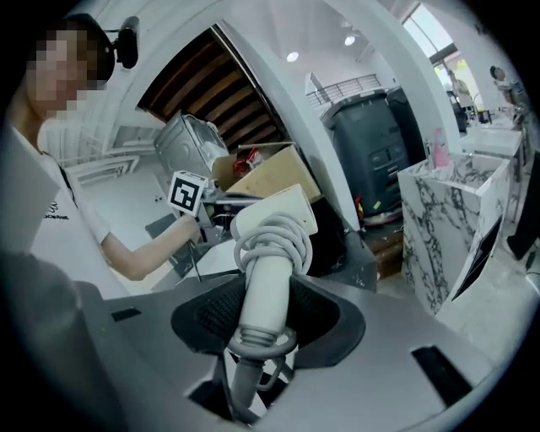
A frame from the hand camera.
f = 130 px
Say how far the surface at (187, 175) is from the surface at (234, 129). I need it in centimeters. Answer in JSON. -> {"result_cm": 226.0}
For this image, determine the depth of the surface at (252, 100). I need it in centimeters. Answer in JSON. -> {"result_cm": 157.6}
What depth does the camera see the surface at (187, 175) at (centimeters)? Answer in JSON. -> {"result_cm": 20.2}
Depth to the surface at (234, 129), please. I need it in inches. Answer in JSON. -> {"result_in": 75.9}
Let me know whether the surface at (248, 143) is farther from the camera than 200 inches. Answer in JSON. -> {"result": false}
